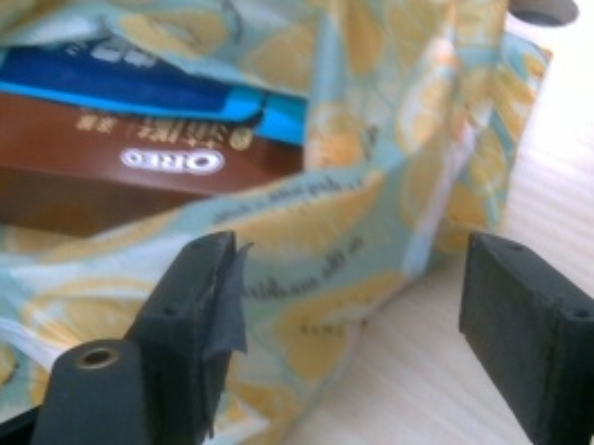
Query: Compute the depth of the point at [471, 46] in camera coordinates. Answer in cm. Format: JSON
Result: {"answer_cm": 20.8}
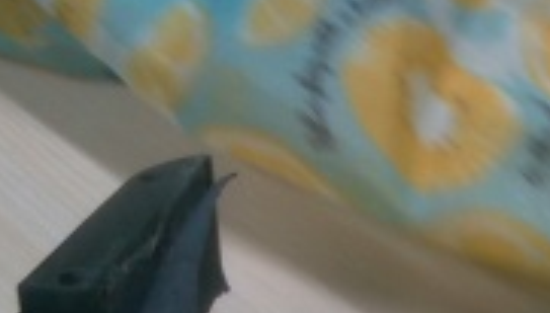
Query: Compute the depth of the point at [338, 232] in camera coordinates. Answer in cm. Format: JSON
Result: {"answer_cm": 17.9}
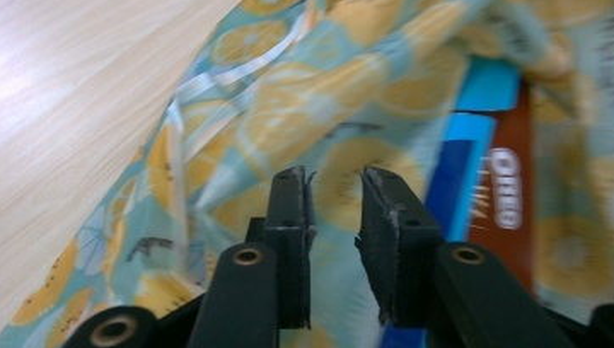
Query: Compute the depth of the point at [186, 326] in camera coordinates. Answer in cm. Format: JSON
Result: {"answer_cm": 6.8}
